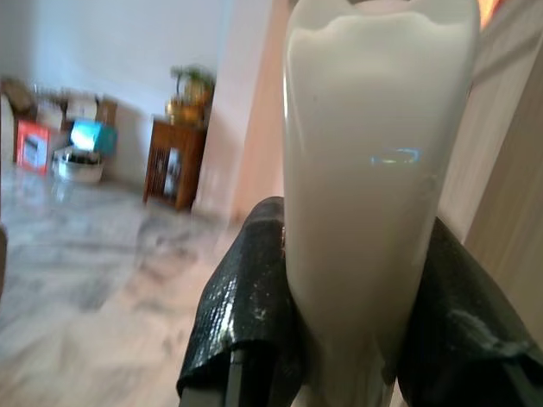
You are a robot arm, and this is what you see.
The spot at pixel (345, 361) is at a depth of 6.1 cm.
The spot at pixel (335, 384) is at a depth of 6.3 cm.
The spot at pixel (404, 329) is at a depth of 6.1 cm.
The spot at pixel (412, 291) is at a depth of 5.8 cm.
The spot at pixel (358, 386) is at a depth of 6.4 cm.
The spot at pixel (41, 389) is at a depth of 95.8 cm.
